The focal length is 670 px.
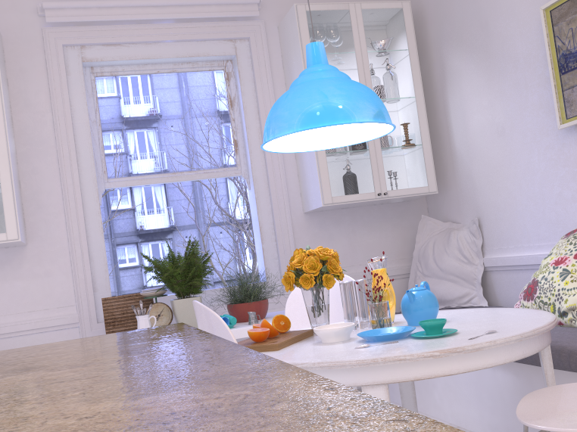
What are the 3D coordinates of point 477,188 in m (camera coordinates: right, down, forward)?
(1.19, -0.17, 4.26)

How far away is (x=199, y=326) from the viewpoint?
2.11m

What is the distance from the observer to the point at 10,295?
13.2 feet

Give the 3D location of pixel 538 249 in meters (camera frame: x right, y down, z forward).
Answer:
(1.39, 0.19, 3.75)

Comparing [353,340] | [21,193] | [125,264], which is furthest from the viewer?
[125,264]

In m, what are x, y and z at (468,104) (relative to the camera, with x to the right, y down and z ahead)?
(1.13, -0.70, 4.26)

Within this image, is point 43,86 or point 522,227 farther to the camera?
point 43,86

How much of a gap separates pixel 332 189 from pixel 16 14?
2.26 metres

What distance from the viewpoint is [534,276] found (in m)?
3.12

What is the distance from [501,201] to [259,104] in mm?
1715

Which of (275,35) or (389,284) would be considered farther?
(275,35)

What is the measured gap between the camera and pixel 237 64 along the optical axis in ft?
15.2

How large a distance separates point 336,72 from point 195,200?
522 centimetres

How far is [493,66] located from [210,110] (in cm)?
187

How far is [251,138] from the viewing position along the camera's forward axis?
4.60m

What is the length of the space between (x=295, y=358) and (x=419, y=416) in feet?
5.69

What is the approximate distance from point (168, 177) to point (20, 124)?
97 cm

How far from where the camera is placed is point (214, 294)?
442 cm

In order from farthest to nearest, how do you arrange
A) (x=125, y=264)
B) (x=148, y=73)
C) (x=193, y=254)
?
(x=125, y=264) → (x=148, y=73) → (x=193, y=254)

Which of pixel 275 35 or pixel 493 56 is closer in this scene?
pixel 493 56

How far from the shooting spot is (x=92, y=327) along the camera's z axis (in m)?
4.14

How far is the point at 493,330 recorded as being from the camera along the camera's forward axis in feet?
6.64

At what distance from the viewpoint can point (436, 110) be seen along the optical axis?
182 inches
